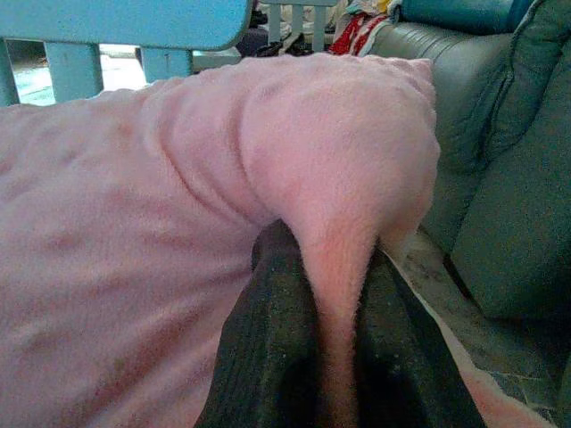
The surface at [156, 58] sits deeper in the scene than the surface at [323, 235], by 0.258m.
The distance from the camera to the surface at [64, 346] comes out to 0.086m.
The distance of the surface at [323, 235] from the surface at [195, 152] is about 0.060m.
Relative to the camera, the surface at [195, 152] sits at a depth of 0.112m.
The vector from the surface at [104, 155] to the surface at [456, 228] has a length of 0.678m.
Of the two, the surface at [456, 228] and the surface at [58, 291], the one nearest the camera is the surface at [58, 291].
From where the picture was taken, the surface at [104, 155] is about 0.122m away.
